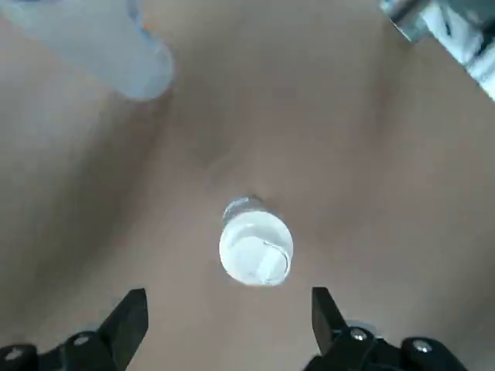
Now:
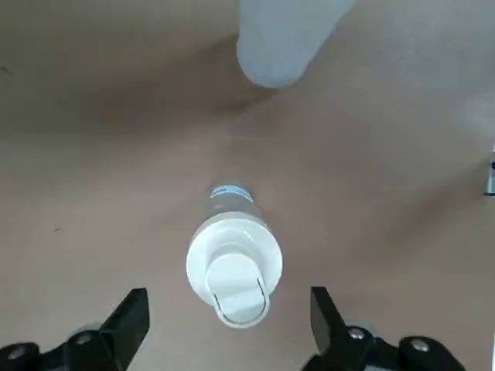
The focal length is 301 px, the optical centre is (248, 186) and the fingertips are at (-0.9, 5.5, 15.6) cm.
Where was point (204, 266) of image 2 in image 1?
[230, 255]
